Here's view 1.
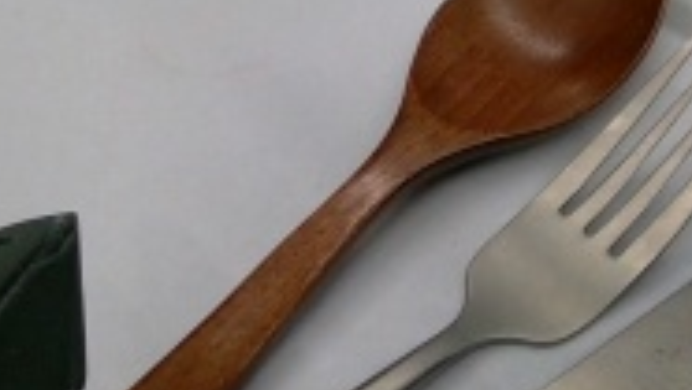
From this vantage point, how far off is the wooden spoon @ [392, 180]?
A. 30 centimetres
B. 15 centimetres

B

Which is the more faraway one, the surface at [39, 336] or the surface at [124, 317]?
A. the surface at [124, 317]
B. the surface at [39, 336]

A

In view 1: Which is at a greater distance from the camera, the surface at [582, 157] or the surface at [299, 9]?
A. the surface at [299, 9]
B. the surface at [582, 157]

A

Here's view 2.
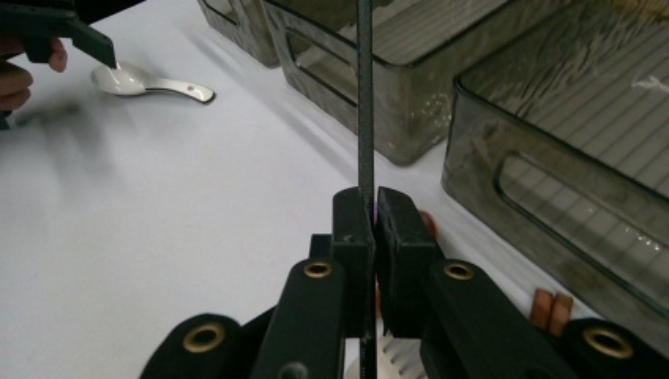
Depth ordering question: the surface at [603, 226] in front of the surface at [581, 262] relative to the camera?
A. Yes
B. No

B

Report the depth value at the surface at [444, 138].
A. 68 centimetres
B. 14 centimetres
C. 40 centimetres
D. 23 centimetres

D

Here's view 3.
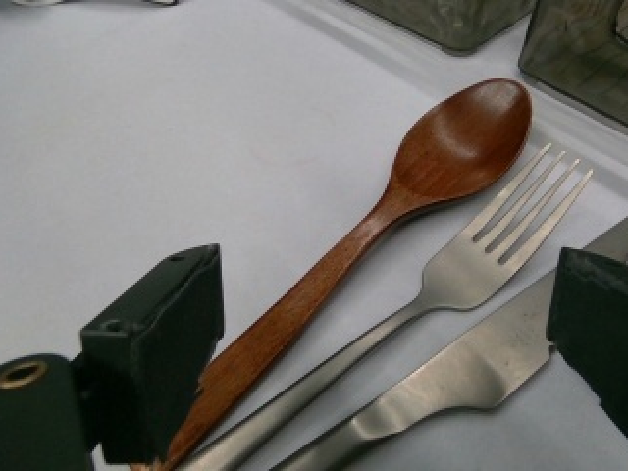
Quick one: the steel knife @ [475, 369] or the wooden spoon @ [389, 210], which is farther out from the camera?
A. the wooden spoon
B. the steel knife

A

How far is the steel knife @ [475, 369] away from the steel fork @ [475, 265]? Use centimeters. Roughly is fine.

4 centimetres

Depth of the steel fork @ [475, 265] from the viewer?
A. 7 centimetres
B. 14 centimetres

B

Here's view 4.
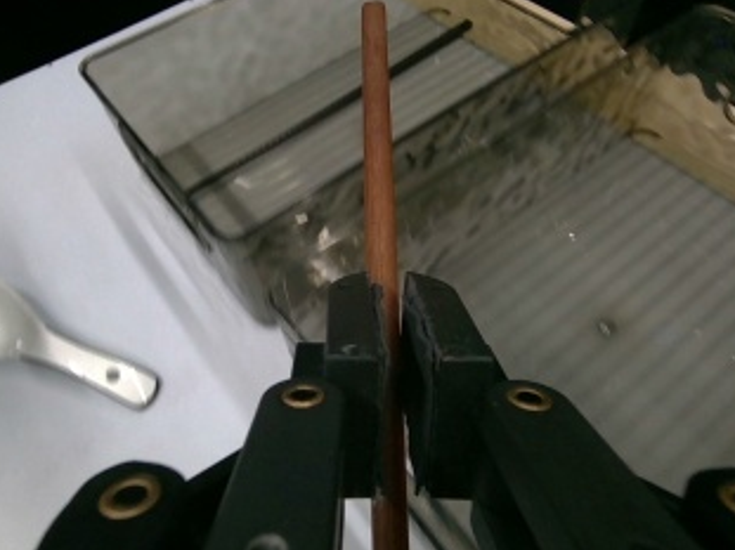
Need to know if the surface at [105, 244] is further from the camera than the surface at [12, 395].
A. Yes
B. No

A

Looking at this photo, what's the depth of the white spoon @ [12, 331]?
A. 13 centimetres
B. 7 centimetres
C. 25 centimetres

C

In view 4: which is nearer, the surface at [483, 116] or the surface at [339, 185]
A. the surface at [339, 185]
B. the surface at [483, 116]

A

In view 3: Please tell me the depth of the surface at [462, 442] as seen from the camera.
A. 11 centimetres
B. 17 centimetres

A

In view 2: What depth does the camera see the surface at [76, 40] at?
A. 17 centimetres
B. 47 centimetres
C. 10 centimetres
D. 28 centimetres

D

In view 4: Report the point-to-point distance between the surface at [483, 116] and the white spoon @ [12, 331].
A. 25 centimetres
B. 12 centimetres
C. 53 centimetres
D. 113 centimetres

A

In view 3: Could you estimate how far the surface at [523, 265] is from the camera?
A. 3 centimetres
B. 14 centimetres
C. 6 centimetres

B

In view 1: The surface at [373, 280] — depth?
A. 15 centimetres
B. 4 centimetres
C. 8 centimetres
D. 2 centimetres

A

